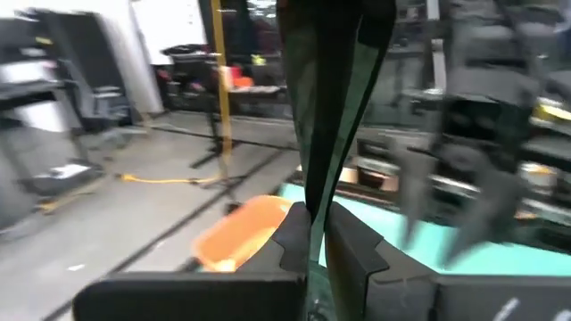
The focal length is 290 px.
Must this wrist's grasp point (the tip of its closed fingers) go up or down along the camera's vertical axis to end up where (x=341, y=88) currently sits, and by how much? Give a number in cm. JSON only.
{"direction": "up", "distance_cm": 3.7}

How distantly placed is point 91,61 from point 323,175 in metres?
4.508

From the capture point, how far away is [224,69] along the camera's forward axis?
7.613ft

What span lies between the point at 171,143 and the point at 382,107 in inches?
107.31

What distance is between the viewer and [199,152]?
3.358 meters

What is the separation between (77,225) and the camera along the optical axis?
2238 millimetres

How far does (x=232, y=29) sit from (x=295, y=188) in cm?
359.1

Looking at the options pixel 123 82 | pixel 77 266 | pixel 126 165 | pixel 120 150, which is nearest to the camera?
pixel 77 266

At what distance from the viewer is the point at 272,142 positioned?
3.437 meters

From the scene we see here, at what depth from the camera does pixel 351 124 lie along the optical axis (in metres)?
0.074

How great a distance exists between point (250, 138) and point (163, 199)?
140.7 centimetres

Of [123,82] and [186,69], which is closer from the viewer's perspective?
[186,69]

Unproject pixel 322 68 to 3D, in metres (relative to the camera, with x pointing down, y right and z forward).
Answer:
(-0.022, 0.008, 0.067)

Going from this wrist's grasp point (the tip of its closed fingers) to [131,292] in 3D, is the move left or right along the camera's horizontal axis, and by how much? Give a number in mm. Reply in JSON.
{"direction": "left", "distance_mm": 29}

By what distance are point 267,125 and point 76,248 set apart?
8.462 feet

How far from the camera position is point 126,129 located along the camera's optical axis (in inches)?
159.76

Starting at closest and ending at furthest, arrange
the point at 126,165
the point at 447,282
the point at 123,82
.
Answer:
the point at 447,282, the point at 126,165, the point at 123,82

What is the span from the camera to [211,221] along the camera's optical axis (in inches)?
83.69

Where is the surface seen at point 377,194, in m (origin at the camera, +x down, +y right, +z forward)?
(0.077, 0.219, 0.707)

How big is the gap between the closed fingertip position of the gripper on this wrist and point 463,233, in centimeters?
14.2

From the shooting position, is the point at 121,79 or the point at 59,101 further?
the point at 121,79

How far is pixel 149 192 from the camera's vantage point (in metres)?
2.630

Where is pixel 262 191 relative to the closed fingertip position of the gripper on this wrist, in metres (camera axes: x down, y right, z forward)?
(0.218, -0.226, 2.357)

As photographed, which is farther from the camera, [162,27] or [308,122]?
[162,27]

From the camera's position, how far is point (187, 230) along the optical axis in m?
2.065

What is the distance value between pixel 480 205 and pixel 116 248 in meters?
2.251

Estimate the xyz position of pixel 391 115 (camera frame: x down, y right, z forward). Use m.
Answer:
(-0.601, 1.291, 3.613)
